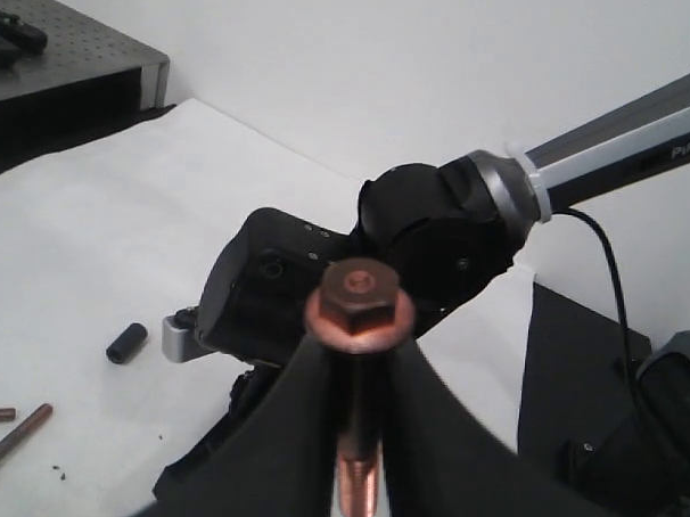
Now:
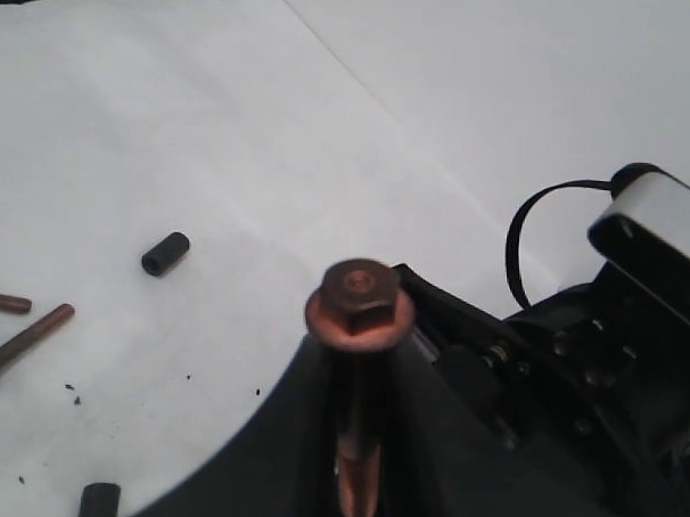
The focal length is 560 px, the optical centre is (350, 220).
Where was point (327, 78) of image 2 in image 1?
[268, 159]
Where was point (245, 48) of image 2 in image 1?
[185, 158]
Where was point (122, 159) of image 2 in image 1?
[82, 279]
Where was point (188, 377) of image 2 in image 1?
[160, 438]
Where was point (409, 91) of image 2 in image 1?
[342, 148]
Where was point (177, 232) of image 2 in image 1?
[134, 323]
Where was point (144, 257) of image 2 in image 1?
[108, 350]
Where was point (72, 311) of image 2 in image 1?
[51, 408]
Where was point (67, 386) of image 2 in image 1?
[54, 467]
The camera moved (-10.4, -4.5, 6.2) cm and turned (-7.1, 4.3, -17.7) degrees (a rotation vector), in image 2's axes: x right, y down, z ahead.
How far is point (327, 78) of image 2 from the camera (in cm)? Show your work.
In image 1: (268, 159)
Lens distortion: small
With the camera's turn undone = (268, 159) rotated by (7.1, -4.3, 17.7) degrees = (257, 58)
Disparity in x = 257 − 327 = -70 px
Pixels from centre = 257 − 350 = -93 px
Depth = (focal length × move right − pixels from centre × move ahead) / disparity = (560 × (-10.4) − (-93) × 6.2) / (-70) = (-5824 − (-576.6)) / (-70) = -5247.4 / (-70) = 75.0 cm
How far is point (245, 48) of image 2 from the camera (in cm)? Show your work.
In image 1: (185, 158)
Lens distortion: small
With the camera's turn undone = (185, 158) rotated by (7.1, -4.3, 17.7) degrees = (173, 28)
Disparity in x = 173 − 245 = -72 px
Pixels from centre = 173 − 350 = -177 px
Depth = (focal length × move right − pixels from centre × move ahead) / disparity = (560 × (-10.4) − (-177) × 6.2) / (-72) = (-5824 − (-1097.4)) / (-72) = -4726.6 / (-72) = 65.6 cm
